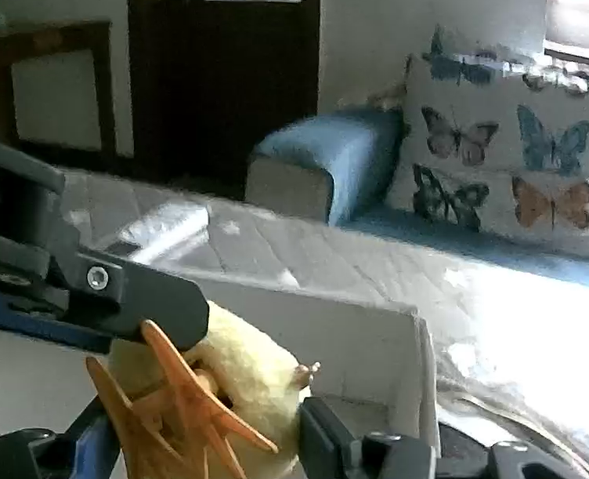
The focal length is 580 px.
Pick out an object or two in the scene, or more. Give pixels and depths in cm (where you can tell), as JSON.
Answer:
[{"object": "butterfly cushion", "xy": [507, 157], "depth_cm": 146.9}, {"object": "white box", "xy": [411, 352]}]

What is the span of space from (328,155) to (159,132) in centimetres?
144.9

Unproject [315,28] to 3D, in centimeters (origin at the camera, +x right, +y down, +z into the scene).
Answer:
(9.0, -75.2, 199.3)

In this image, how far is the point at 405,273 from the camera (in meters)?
0.513

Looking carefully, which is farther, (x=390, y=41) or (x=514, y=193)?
(x=390, y=41)

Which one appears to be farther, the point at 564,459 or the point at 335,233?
the point at 335,233

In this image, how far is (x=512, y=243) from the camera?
4.629 ft

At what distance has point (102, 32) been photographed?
233.2 centimetres

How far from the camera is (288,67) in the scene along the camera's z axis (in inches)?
90.23

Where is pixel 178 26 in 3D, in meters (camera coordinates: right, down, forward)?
(-0.496, -0.959, 2.448)

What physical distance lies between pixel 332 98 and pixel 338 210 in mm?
834

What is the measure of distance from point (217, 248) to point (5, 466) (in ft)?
1.510

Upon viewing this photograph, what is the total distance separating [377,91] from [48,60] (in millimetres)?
1583

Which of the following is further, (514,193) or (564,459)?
(514,193)

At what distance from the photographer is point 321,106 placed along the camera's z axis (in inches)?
81.76

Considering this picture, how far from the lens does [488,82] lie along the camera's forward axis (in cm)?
148.9

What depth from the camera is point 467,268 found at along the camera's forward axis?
528mm

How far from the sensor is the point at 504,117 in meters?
1.473
